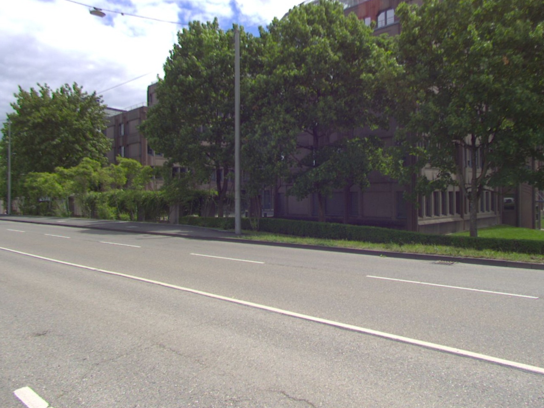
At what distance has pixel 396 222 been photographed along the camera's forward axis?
2771cm

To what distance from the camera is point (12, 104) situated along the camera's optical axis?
49.6 meters

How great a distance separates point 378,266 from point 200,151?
15.9 meters

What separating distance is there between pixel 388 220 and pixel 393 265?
18765 mm

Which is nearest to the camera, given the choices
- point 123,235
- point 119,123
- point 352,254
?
point 352,254

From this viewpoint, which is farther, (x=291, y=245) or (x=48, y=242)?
(x=48, y=242)

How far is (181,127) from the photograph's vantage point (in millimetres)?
24910

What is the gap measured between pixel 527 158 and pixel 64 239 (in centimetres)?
1968

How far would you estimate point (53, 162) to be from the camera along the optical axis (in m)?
45.9

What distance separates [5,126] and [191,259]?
52097 mm

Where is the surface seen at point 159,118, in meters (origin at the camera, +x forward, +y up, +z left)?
(25.48, 4.97, 6.61)

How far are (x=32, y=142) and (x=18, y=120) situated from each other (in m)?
4.44

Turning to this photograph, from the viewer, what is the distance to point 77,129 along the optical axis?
4645cm

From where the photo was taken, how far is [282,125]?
19104 millimetres

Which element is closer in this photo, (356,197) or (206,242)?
(206,242)

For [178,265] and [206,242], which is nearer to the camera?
[178,265]

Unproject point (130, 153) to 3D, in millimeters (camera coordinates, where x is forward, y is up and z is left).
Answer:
(56890, 6471, 18583)

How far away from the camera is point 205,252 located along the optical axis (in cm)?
1324

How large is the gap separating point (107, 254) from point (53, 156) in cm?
3935

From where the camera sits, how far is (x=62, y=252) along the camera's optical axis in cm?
1332

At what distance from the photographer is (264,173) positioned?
22939 millimetres

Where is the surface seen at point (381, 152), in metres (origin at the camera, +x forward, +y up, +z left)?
(20.97, 2.51, -5.50)

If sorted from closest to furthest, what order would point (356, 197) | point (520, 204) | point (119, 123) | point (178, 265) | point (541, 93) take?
point (178, 265)
point (541, 93)
point (356, 197)
point (520, 204)
point (119, 123)
